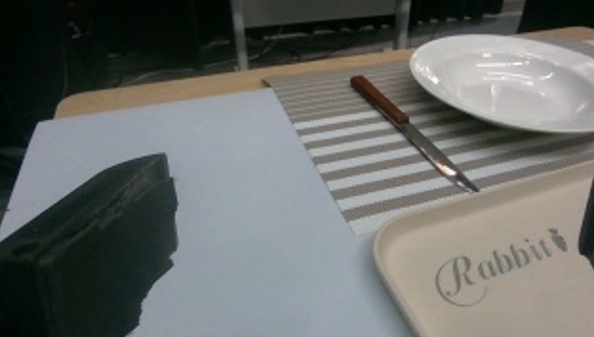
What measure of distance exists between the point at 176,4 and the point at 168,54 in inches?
9.30

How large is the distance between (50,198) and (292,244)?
0.599 ft

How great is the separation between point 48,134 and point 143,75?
5.539ft

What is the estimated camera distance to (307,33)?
91.14 inches

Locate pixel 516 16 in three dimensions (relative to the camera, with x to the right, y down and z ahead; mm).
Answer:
(1471, -1021, 2595)

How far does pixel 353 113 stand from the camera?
1.303 feet

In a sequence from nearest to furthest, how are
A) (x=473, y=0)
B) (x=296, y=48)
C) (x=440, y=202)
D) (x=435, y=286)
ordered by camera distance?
(x=435, y=286) < (x=440, y=202) < (x=296, y=48) < (x=473, y=0)

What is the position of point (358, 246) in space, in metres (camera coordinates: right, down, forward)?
(0.040, 0.050, 0.265)

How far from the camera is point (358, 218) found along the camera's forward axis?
0.28 metres

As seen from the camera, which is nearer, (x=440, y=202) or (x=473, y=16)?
(x=440, y=202)

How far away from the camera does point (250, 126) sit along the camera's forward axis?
1.264 feet

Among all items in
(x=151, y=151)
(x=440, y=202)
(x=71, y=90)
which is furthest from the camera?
(x=71, y=90)

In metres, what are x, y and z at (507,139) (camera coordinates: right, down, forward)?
(0.187, -0.025, 0.350)

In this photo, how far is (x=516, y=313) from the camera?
0.22 metres

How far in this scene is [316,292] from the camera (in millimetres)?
240

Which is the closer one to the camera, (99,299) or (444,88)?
(99,299)

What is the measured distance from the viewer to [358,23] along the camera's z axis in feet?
7.64

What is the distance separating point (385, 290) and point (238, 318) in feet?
0.27

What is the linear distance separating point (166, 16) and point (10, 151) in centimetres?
72.1

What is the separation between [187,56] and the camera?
1735 millimetres

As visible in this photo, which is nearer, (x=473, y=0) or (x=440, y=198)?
(x=440, y=198)

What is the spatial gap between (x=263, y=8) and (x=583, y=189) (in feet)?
5.23

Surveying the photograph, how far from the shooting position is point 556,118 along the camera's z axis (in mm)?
364
